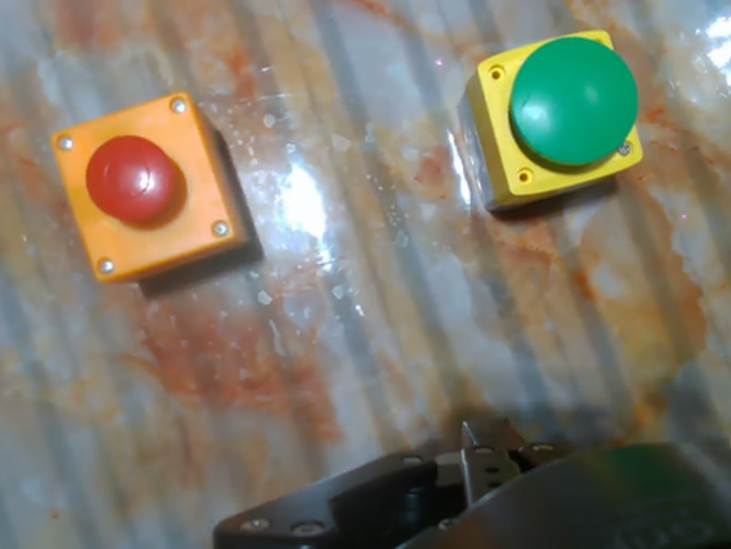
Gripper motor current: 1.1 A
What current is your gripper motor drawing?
My gripper motor is drawing 1.1 A.
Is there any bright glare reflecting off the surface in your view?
Yes
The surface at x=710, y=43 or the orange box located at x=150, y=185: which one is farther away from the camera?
surface at x=710, y=43
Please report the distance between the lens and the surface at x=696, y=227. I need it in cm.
41.2
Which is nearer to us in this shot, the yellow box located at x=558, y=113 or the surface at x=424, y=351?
yellow box located at x=558, y=113
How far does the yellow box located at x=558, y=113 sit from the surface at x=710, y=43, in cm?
16.1
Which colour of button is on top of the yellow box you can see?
The green button is on top of the yellow box.
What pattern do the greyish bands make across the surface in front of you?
Stripes
